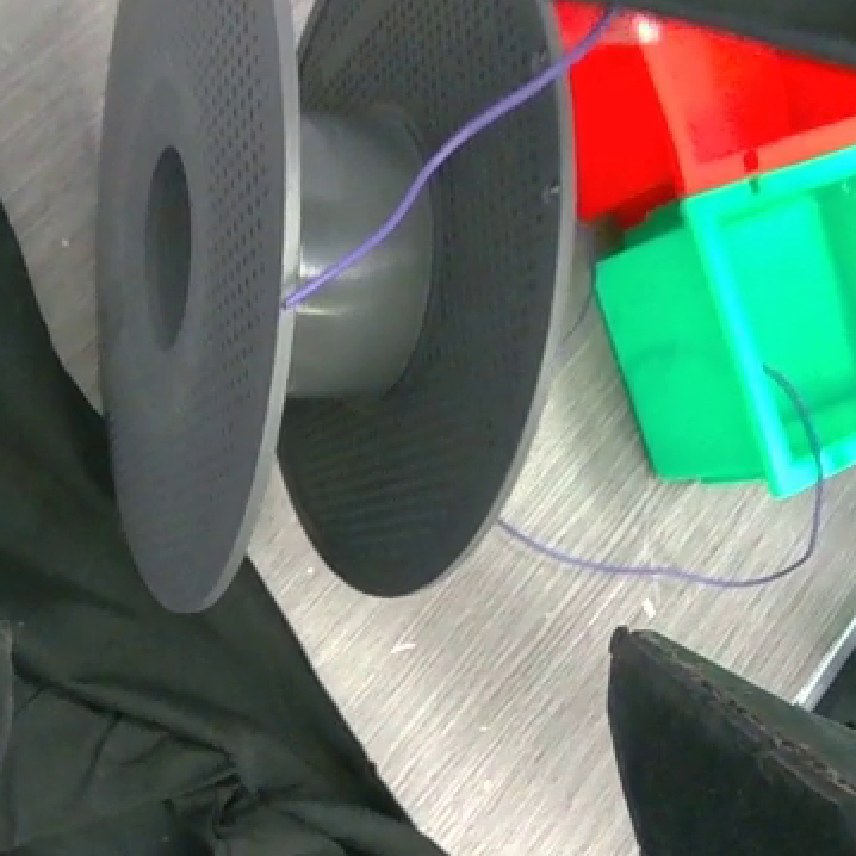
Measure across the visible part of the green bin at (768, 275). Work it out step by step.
True span ≈ 11.8 cm
Edge pixels: (755, 179), (846, 465)
Span in the image = √((846 - 755)² + (465 - 179)²) = 300 px
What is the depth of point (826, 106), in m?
0.491
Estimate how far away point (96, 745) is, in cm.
32.2
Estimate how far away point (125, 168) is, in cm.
32.2
